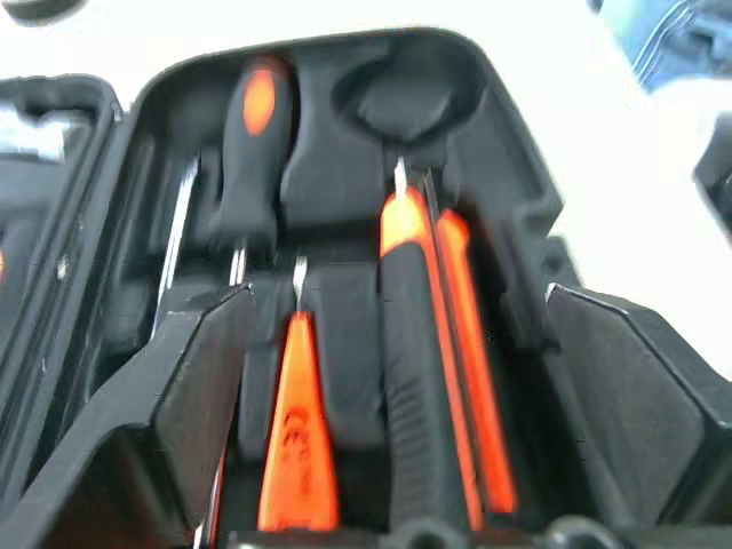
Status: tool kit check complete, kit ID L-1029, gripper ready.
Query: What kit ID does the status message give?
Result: The kit ID is L-1029.
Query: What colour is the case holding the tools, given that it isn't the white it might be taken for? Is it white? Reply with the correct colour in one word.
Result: Black
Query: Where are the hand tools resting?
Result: The hand tools are in a moulded tool case.
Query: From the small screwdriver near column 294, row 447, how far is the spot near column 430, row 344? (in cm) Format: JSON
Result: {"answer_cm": 4.2}
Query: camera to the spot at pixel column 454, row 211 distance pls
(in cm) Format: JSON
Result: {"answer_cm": 14.8}
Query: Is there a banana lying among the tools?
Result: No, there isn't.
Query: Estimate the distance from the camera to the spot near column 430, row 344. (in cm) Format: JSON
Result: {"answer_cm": 11.4}
